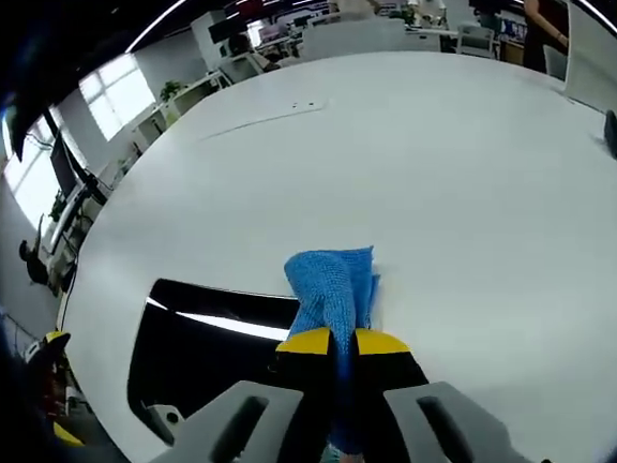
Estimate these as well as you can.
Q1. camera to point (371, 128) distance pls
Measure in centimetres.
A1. Approximately 27.4 cm.

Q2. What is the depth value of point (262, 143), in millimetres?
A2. Point (262, 143) sits about 325 mm away.

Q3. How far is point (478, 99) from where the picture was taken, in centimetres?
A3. Roughly 27.8 cm from the viewpoint.

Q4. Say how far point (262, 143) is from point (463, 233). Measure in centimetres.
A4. About 29.6 cm.

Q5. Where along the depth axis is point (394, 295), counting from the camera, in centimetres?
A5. Depth: 13.9 cm.

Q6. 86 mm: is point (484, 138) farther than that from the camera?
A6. yep

